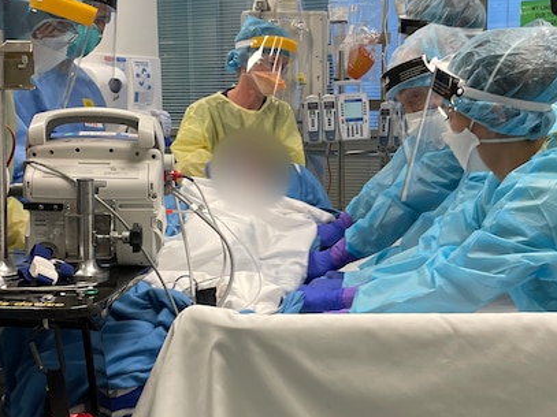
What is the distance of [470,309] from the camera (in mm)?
1669

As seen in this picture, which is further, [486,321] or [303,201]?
[303,201]

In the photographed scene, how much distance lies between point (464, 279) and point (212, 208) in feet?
3.64

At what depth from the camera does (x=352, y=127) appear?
11.8ft

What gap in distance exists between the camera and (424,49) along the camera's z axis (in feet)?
9.16

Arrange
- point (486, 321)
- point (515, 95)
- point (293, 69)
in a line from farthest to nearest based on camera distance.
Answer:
point (293, 69), point (515, 95), point (486, 321)

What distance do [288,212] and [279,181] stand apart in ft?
0.44

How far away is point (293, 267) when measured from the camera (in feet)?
8.17

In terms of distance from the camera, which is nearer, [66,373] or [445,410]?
[445,410]

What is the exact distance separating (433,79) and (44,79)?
1153 mm

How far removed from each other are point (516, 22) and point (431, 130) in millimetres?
3098

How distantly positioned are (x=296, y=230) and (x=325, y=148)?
1232 millimetres

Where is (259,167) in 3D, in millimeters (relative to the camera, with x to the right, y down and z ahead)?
(-69, -148, 2837)

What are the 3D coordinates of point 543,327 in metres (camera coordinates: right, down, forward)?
(0.42, 0.19, 1.24)

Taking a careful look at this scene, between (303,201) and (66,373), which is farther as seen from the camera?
(303,201)

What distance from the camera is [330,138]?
140 inches

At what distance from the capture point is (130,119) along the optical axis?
62.2 inches

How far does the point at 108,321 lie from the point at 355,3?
110 inches

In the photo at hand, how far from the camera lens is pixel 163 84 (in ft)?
20.6

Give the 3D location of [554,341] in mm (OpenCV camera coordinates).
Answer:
(434, 208, 1235)

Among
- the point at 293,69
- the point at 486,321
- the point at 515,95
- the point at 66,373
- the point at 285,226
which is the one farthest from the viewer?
the point at 293,69

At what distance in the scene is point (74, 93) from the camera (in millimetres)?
2864

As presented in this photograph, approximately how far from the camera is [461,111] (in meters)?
1.99
